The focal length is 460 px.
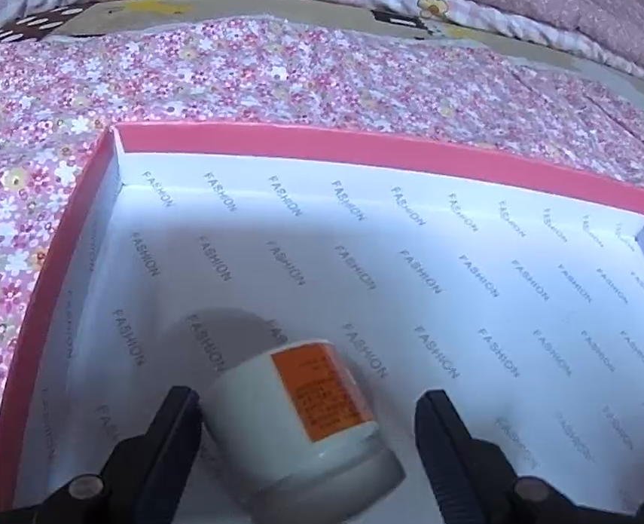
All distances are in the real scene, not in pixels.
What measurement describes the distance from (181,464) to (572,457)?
0.451 feet

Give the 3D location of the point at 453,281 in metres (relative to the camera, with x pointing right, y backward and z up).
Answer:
(0.054, -0.182, -0.008)

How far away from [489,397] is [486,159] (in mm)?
102

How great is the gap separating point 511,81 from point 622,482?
38.9 centimetres

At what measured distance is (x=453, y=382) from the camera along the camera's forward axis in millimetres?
154

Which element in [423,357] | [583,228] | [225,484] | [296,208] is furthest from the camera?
[583,228]

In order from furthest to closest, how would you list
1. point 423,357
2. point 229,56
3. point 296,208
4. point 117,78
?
point 229,56
point 117,78
point 296,208
point 423,357

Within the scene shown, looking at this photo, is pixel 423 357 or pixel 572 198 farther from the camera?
pixel 572 198

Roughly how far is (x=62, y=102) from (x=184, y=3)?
0.338m

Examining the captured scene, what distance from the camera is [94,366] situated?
13.7cm

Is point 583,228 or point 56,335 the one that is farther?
point 583,228

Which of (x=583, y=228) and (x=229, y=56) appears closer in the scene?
(x=583, y=228)

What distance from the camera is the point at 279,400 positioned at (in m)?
0.088

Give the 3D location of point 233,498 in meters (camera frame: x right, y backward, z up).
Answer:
(-0.025, -0.120, -0.069)

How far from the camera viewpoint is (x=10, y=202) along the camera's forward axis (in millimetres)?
175

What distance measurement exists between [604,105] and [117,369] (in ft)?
1.821

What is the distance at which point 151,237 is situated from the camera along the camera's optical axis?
171mm

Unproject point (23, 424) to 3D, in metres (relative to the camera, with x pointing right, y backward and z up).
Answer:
(-0.082, -0.103, -0.045)

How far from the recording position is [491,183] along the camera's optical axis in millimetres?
201

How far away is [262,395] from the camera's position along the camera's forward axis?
0.293 feet

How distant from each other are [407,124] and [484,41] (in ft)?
1.412

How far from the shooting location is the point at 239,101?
0.275 meters

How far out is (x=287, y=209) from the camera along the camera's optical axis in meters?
0.190
